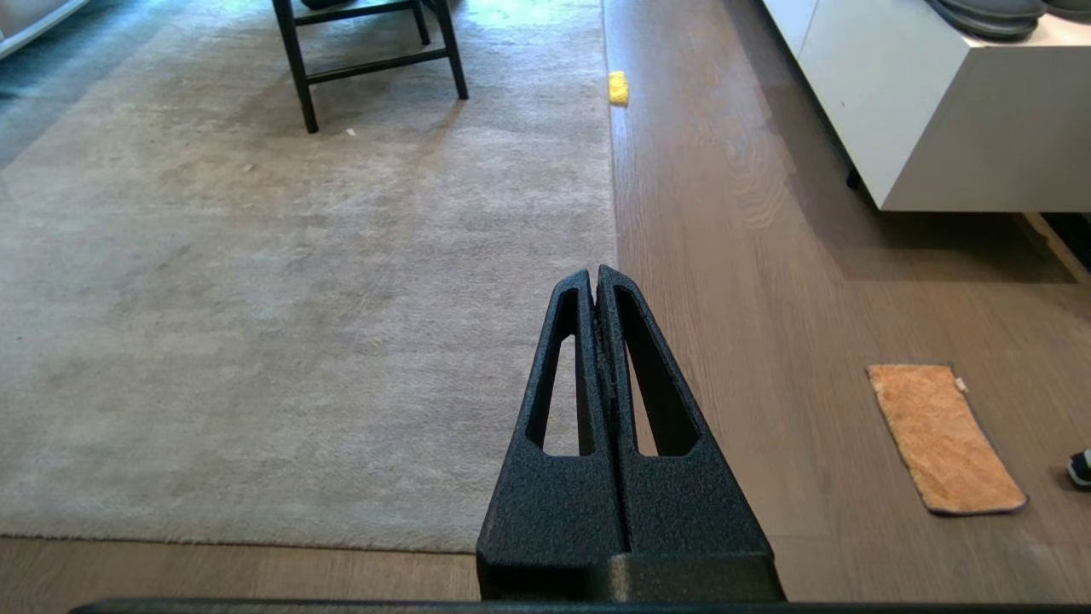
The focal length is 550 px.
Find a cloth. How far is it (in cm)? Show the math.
Position in the image: (942, 437)
Endpoints: (899, 364), (982, 513)
Size in the image = sqrt((982 - 899)^2 + (513 - 364)^2) = 171 px
Physical size: about 24.4 cm
Distance = focal length * physical size / size in the image = 550 * 24.4 / 171 = 78.5 cm
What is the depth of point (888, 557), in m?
0.720
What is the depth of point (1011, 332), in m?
0.951
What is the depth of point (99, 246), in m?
1.120
